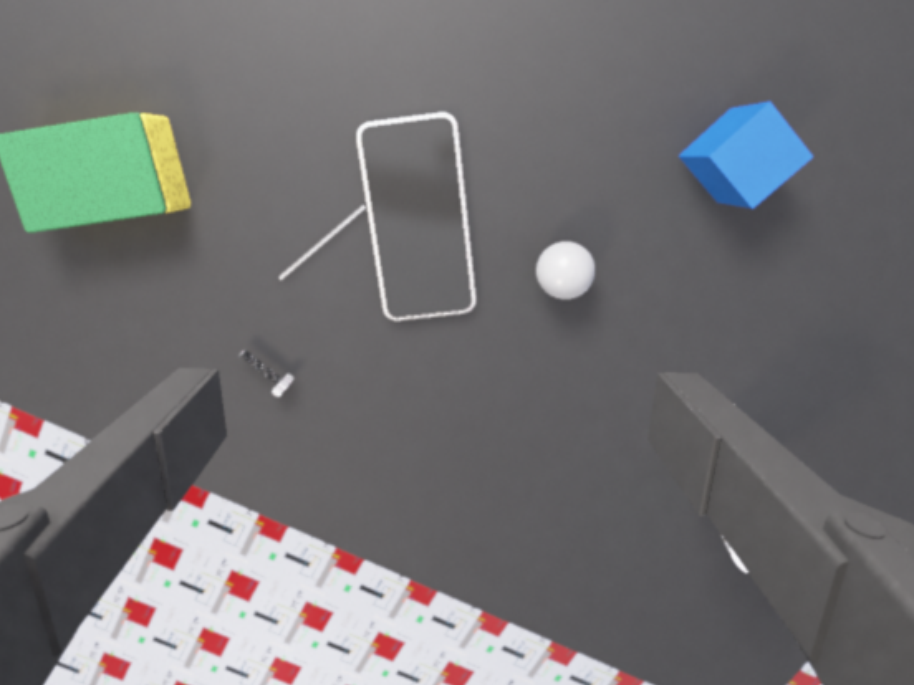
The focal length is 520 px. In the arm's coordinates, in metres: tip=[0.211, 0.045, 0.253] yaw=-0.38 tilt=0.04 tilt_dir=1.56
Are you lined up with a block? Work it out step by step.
Block: at (745, 154)
Where the gripper would land: (444, 241)
Offset right in the picture: about 0.185 m
Offset up in the picture: about 0.061 m
Picture right, in the arm's axes = (cos(yaw), sin(yaw)) = (cos(-0.38), sin(-0.38)) = (0.929, -0.371)
Picture up, in the arm's axes = (-sin(yaw), cos(yaw)) = (0.371, 0.929)
Move = offset right * picture right + offset up * picture up = 0.185 * (0.929, -0.371) + 0.061 * (0.371, 0.929) = (0.194, -0.012) m
Target = tip + move = (0.211, 0.045) + (0.194, -0.012) = (0.405, 0.033) m
Distance to move = sqrt(0.194^2 + (-0.012)^2) = 0.194 m
Lined up (within 0.02 m)? 0.194 >= 0.02, so no
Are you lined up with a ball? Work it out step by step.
Ball: at (565, 270)
Where the gripper would land: (444, 241)
Offset right in the picture: about 0.081 m
Offset up in the picture: about -0.014 m
Picture right, in the arm's axes = (cos(yaw), sin(yaw)) = (cos(-0.38), sin(-0.38)) = (0.929, -0.371)
Picture up, in the arm's axes = (-sin(yaw), cos(yaw)) = (0.371, 0.929)
Move = offset right * picture right + offset up * picture up = 0.081 * (0.929, -0.371) + (-0.014) * (0.371, 0.929) = (0.070, -0.043) m
Target = tip + move = (0.211, 0.045) + (0.070, -0.043) = (0.281, 0.002) m
Distance to move = sqrt(0.070^2 + (-0.043)^2) = 0.082 m
Lined up (within 0.02 m)? 0.082 >= 0.02, so no
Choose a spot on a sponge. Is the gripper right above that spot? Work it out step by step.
Sponge: at (93, 171)
Where the gripper would land: (444, 241)
Offset right in the picture: about -0.227 m
Offset up in the picture: about 0.050 m
Picture right, in the arm's axes = (cos(yaw), sin(yaw)) = (cos(-0.38), sin(-0.38)) = (0.929, -0.371)
Picture up, in the arm's axes = (-sin(yaw), cos(yaw)) = (0.371, 0.929)
Move = offset right * picture right + offset up * picture up = -0.227 * (0.929, -0.371) + 0.050 * (0.371, 0.929) = (-0.192, 0.131) m
Target = tip + move = (0.211, 0.045) + (-0.192, 0.131) = (0.019, 0.176) m
Distance to move = sqrt((-0.192)^2 + 0.131^2) = 0.232 m
Lined up (within 0.02 m)? 0.232 >= 0.02, so no
